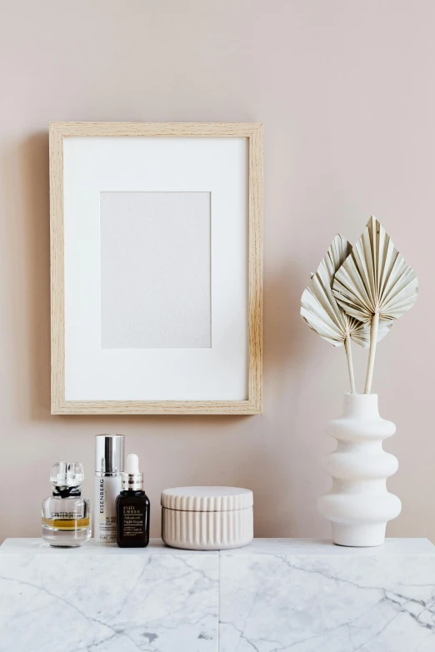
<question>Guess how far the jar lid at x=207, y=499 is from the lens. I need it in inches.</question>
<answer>46 inches</answer>
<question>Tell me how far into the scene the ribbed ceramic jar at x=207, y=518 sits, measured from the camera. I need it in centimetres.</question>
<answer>117 centimetres</answer>
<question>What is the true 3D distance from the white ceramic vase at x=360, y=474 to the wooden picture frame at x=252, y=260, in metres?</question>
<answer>0.30 metres</answer>
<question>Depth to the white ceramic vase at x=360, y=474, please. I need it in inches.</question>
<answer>47 inches</answer>
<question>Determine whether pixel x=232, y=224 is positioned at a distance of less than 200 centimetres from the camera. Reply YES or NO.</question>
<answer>YES</answer>
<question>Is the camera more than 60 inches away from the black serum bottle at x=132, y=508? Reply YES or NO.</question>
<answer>NO</answer>
